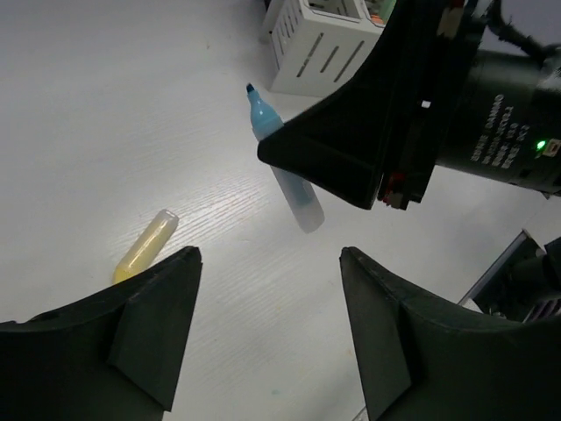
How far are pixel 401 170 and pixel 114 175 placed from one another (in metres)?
0.317

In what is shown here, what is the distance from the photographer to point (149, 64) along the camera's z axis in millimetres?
447

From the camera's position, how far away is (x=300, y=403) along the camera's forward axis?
0.350 meters

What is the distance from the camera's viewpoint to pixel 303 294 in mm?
399

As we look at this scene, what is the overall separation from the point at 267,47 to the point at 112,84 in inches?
9.73

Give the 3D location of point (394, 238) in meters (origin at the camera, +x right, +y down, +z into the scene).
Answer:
(0.157, 0.031, 0.482)

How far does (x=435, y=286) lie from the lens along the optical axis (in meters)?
0.474

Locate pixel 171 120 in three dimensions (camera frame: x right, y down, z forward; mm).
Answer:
(-139, -118, 425)

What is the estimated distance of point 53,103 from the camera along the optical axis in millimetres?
379

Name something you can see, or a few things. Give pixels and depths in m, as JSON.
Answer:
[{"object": "yellow pen", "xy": [146, 246], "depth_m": 0.344}]

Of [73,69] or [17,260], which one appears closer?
[17,260]

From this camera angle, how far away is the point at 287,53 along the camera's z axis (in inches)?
17.65

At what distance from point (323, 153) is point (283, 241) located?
23.8 centimetres

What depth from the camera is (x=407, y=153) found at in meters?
0.163

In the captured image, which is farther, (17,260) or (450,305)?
(17,260)

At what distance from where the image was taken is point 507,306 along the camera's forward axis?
1.647ft

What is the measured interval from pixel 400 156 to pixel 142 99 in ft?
1.196

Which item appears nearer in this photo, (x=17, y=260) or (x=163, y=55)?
(x=17, y=260)
